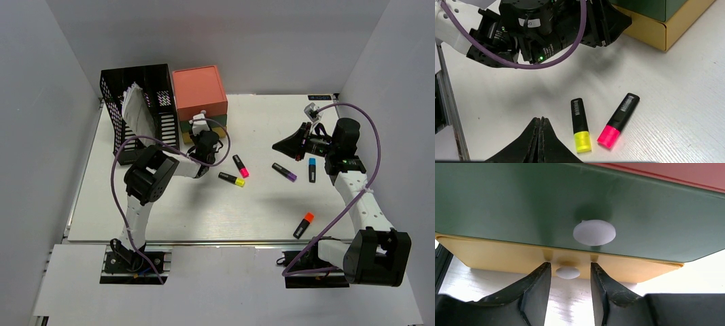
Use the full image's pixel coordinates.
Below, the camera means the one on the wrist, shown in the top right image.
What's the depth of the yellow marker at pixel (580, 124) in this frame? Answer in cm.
about 39.9 cm
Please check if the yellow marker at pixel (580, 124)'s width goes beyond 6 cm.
no
